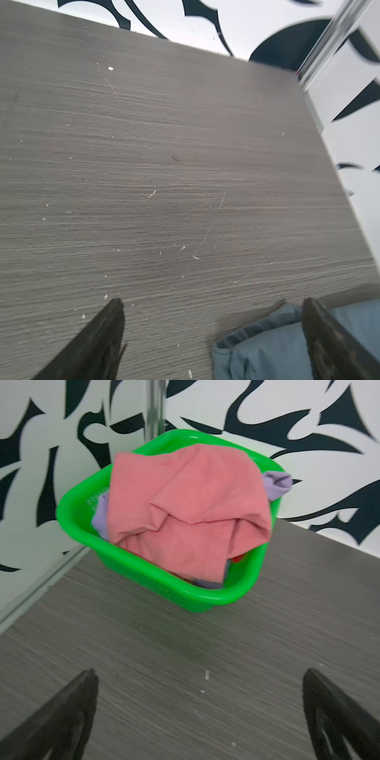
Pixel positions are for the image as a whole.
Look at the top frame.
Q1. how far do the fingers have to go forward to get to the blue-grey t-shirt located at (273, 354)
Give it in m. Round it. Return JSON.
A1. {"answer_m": 0.05}

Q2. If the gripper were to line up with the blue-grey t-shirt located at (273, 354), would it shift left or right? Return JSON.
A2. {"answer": "right"}

